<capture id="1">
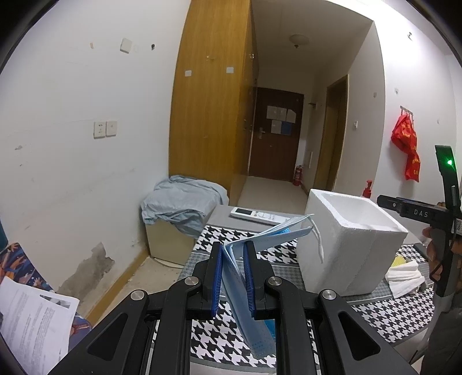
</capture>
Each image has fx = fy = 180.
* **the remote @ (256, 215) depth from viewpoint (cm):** 55.2
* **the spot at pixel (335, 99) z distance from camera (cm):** 214.0
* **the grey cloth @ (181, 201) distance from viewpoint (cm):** 117.8
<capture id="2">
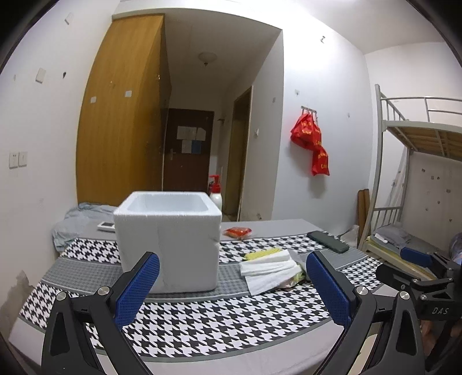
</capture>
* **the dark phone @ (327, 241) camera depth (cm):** 54.5
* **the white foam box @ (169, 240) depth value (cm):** 26.3
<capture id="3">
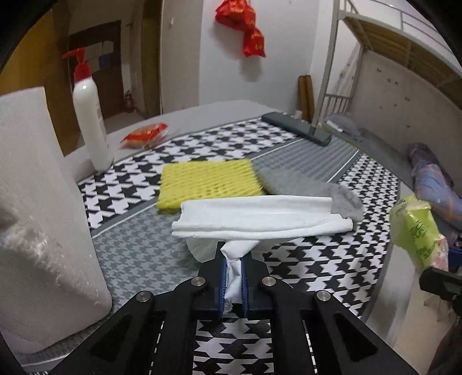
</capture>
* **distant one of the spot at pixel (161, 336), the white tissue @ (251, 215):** white tissue @ (251, 215)
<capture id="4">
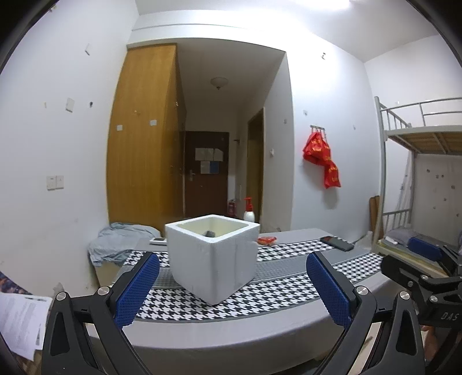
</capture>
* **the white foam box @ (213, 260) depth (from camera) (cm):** 32.7
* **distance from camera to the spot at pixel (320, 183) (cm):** 173.2
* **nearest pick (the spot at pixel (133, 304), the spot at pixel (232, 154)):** spot at pixel (133, 304)
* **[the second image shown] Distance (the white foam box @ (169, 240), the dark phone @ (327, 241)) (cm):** 52.3
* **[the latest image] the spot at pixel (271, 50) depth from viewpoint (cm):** 152.4
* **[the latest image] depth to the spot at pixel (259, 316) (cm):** 31.1
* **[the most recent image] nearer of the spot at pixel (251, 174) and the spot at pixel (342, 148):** spot at pixel (342, 148)
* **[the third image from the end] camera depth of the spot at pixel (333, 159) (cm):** 168.7
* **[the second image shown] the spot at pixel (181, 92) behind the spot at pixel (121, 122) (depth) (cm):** 220.0
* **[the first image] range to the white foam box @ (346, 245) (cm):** 22.2
